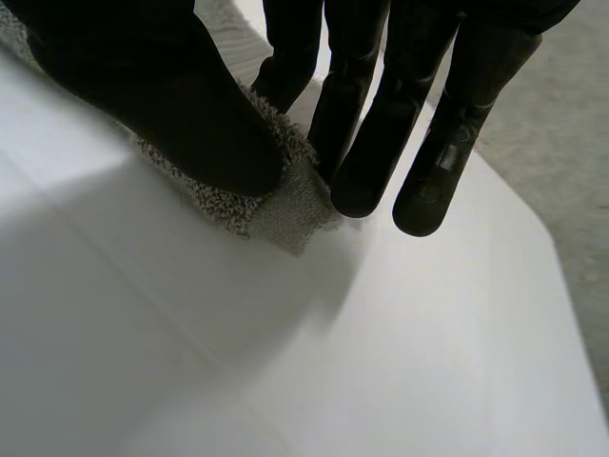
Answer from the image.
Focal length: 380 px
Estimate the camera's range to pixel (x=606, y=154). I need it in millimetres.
495 mm
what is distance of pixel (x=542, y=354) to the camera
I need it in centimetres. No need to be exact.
28 cm
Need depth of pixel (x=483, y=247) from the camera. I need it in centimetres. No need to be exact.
32 cm
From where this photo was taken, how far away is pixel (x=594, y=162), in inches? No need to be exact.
20 in
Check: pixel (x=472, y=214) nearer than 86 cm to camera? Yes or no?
yes
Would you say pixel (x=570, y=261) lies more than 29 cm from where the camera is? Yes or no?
yes
